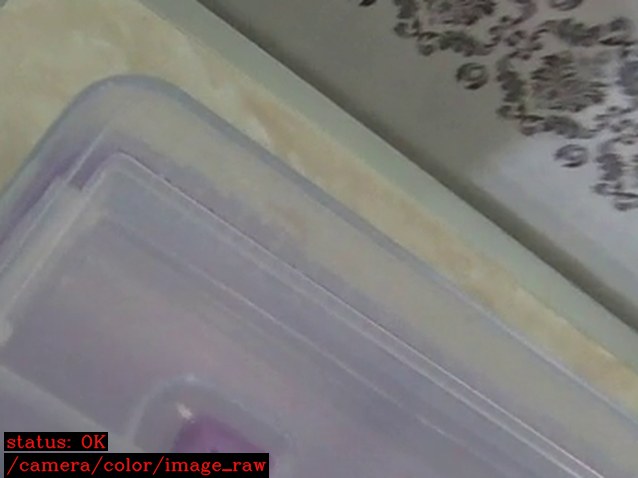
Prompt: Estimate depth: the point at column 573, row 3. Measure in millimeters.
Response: 286 millimeters

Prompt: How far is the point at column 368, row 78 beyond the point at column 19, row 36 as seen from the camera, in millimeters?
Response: 59 millimeters

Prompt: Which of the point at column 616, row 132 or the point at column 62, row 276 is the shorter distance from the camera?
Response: the point at column 62, row 276

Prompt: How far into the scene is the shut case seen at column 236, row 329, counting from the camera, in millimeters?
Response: 291 millimeters

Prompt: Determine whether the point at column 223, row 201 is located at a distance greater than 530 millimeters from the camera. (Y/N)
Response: N

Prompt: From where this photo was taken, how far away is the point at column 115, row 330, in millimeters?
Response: 270 millimeters

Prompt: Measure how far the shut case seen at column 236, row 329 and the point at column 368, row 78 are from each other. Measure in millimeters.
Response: 138 millimeters

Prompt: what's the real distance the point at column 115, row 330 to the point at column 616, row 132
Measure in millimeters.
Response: 222 millimeters

